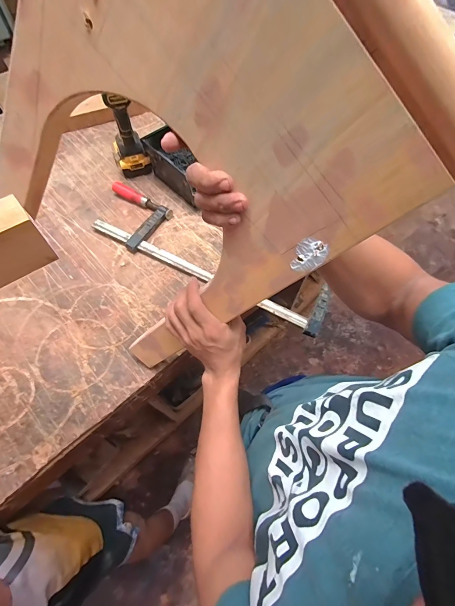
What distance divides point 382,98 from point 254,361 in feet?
4.07

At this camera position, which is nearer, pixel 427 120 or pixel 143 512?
pixel 427 120

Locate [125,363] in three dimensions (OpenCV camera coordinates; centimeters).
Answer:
(-20.4, 12.0, 59.7)

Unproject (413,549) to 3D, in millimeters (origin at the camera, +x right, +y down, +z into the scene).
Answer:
(103, 137, 166)

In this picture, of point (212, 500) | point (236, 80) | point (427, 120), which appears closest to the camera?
point (427, 120)

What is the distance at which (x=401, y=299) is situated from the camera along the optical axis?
1.188ft

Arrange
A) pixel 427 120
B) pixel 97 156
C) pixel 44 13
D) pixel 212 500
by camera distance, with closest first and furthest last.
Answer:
pixel 427 120, pixel 44 13, pixel 212 500, pixel 97 156

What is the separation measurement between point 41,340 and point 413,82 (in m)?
0.69

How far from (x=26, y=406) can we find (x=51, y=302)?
0.703ft

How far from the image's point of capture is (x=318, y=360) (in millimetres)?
1459

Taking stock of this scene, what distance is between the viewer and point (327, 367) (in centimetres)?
144.4

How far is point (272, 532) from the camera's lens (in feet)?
0.88

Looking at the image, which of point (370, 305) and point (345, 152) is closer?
point (345, 152)

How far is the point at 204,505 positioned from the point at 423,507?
27.9 cm

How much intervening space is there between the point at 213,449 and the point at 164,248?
477 mm

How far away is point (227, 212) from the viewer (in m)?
0.30

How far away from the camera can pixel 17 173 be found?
1.334 ft

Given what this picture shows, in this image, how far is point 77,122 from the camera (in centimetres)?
91.0

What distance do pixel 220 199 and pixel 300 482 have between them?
0.30m

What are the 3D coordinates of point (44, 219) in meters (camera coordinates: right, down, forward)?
(-0.457, -0.208, 0.748)

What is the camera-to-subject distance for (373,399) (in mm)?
268

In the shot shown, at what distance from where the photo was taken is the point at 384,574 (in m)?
0.17
